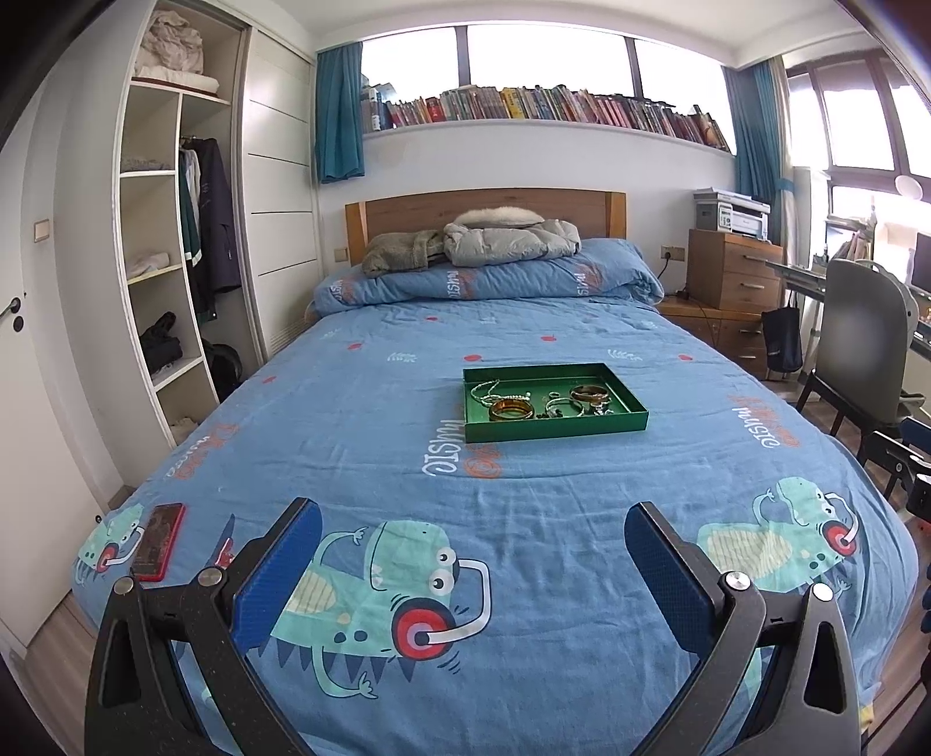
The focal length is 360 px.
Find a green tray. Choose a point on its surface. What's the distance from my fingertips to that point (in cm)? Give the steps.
Where the fingertips would meet: at (472, 489), depth ≈ 13.1 cm
Green tray: at (538, 379), depth ≈ 72.8 cm
Ahead = object depth − fingertip depth = 72.8 − 13.1 = 59.7 cm
Right of the fingertips ≈ 13.5 cm
Down from the fingertips ≈ -7.0 cm
Distance = √(ahead² + right² + down²) = √(59.7² + 13.5² + (-7.0)²) = 61.6 cm
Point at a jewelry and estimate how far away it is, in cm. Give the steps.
Pixel: (509, 407)
Edges: (489, 410), (533, 407)
Apparent span = √((533 − 489)² + (410 − 407)²) = 44 px
Physical span ≈ 7.6 cm
Depth = focal length × physical span ÷ apparent span = 360 × 7.6 ÷ 44 = 62.2 cm
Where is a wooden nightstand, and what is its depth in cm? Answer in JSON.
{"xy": [735, 332], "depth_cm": 157.8}
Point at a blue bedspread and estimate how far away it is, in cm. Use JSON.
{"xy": [350, 421], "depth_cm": 62.7}
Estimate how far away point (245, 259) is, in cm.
124.8
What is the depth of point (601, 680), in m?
0.220
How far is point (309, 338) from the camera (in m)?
1.170
